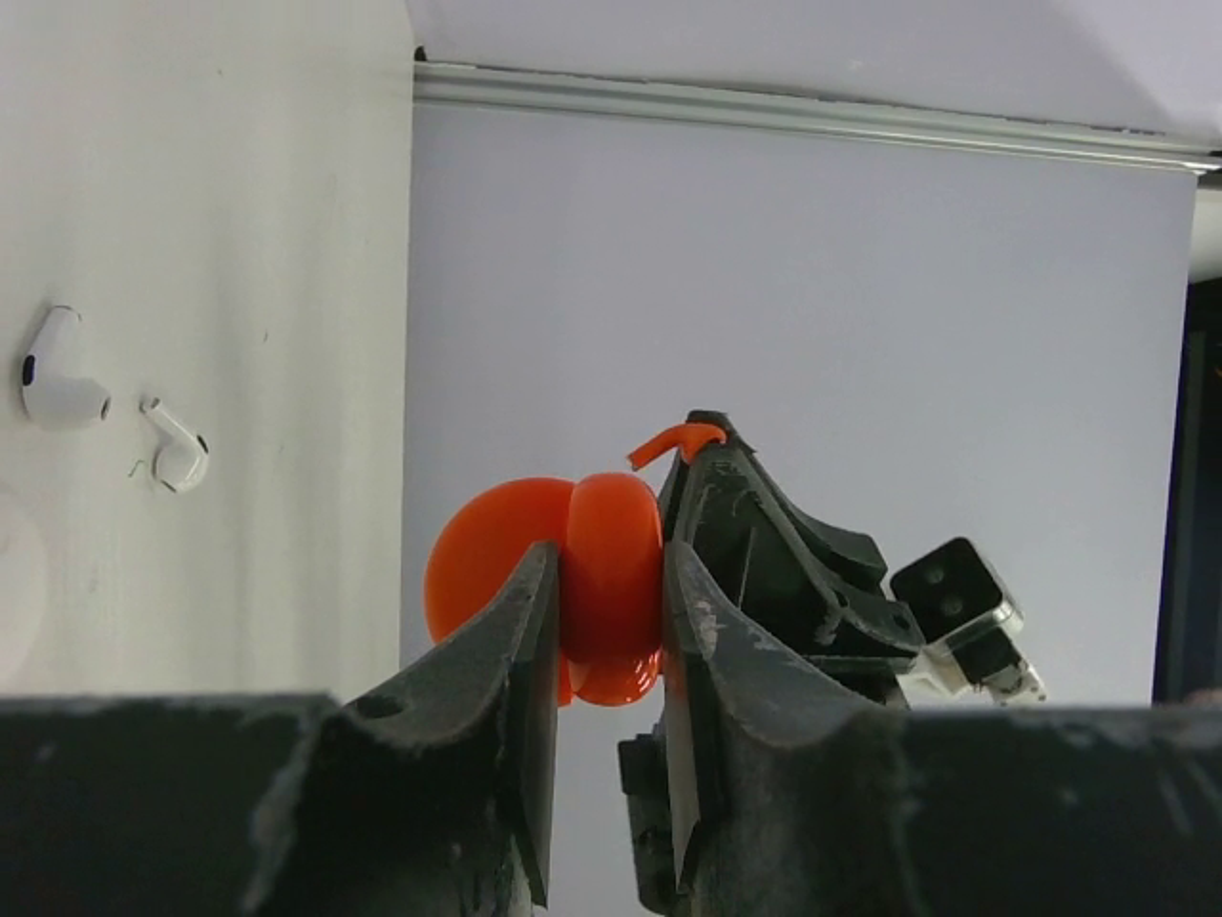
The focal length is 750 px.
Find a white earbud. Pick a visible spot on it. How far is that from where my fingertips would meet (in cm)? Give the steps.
Where the fingertips would meet: pixel (610, 553), depth ~ 14.9 cm
White earbud: pixel (62, 400), depth ~ 17.7 cm
Ahead = object depth - fingertip depth = 17.7 - 14.9 = 2.8 cm
Right of the fingertips ~ -13.2 cm
Down from the fingertips ~ -3.3 cm
Straight-line distance = sqrt(ahead**2 + right**2 + down**2) = sqrt(2.8**2 + (-13.2)**2 + (-3.3)**2) = 13.9 cm
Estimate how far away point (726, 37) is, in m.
0.695
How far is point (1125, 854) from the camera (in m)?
0.031
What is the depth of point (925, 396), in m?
0.859
